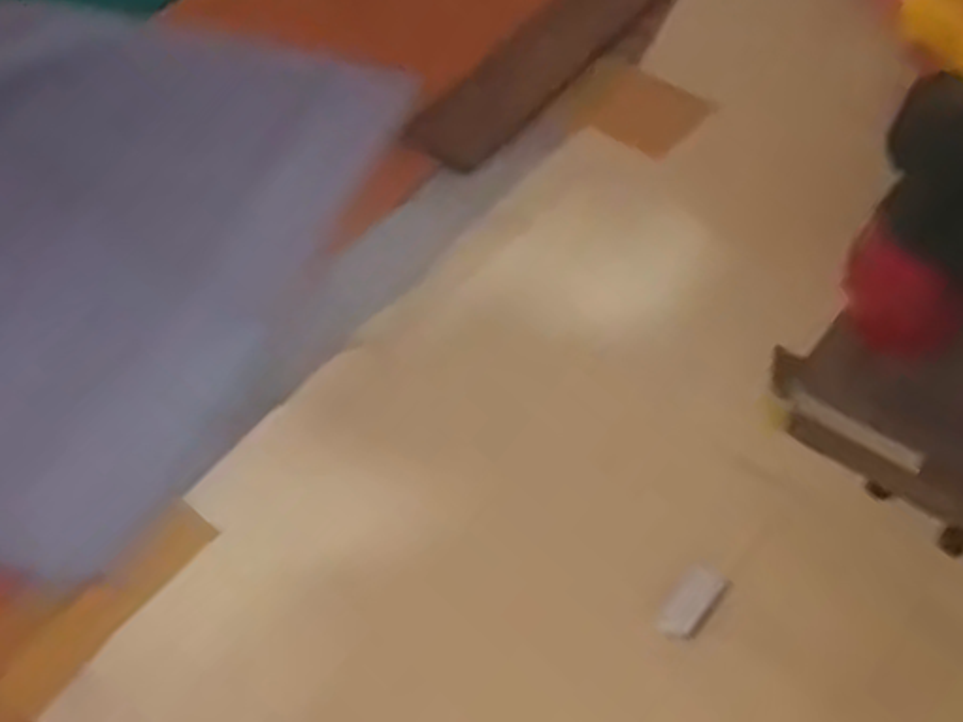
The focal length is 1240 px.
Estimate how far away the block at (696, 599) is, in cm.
44.0
